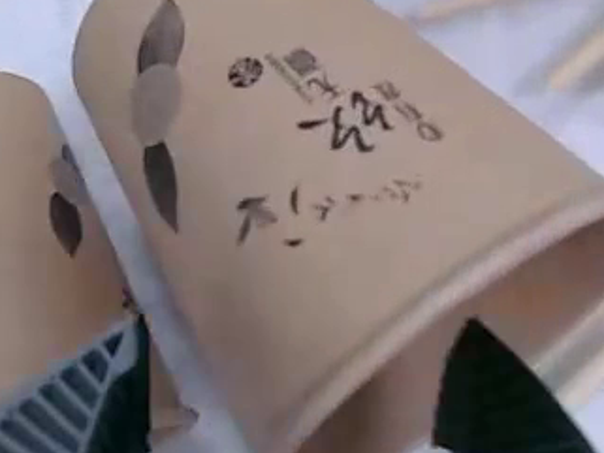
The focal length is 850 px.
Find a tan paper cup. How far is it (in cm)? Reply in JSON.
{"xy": [337, 194], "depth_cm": 10.8}
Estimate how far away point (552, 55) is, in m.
0.16
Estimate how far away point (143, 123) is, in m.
0.13
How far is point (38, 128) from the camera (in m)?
0.18
